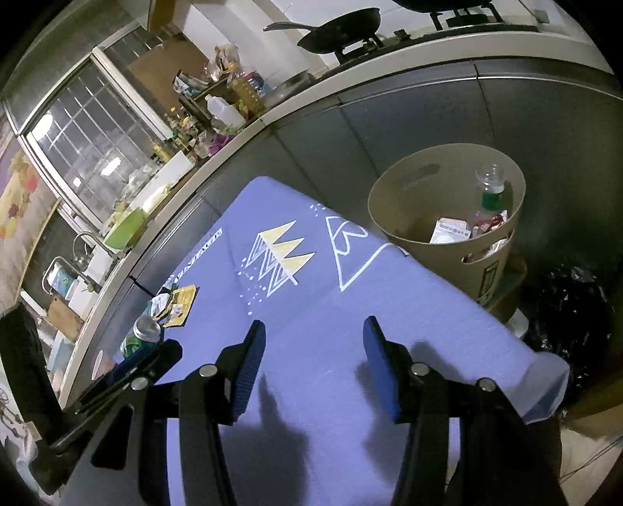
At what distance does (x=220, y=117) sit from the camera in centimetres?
92.6

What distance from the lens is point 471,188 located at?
300 millimetres

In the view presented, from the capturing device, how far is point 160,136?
1000 mm

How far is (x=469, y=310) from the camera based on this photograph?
0.135 meters

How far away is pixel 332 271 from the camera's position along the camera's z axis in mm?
228

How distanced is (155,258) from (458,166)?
87.6cm

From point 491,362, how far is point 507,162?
259 millimetres

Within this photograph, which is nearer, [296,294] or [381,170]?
[296,294]

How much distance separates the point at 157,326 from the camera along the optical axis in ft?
1.210

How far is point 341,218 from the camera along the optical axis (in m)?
0.255

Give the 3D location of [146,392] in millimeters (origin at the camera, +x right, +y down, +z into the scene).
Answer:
(-60, 44, 61)

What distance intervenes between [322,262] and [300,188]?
2.552 ft

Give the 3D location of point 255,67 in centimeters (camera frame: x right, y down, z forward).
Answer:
(-29.7, -99.9, 86.3)

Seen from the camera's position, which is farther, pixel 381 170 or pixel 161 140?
pixel 161 140

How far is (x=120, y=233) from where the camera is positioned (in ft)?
2.520

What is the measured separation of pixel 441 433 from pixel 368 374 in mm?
108

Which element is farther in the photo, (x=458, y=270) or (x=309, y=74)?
(x=309, y=74)

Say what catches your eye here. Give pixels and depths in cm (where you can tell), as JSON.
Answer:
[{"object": "black bag", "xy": [569, 311]}, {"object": "crushed green can", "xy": [140, 337], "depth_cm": 32.4}, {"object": "plastic bottle", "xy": [491, 191], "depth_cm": 22.5}, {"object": "yellow wrapper", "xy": [180, 304], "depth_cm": 38.3}, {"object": "beige bin", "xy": [448, 202], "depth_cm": 34.9}]
